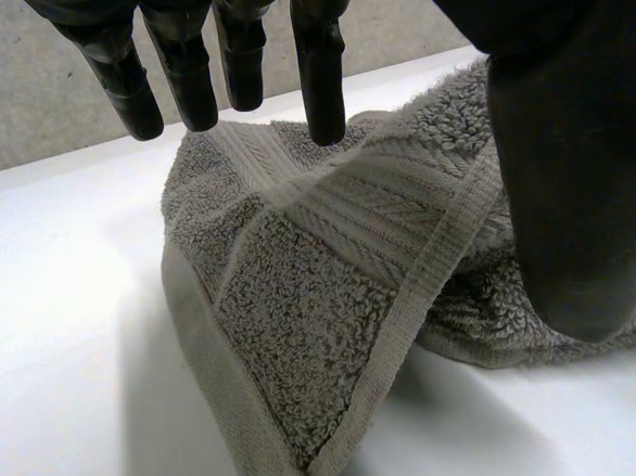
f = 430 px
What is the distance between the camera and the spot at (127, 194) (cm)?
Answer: ~38 cm
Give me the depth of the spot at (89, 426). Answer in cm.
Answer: ~15 cm
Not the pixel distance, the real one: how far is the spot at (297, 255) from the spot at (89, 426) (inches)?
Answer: ~4 in
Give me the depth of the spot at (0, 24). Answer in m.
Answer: ~0.56 m
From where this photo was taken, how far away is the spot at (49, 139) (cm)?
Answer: ~62 cm
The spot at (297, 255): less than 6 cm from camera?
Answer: No
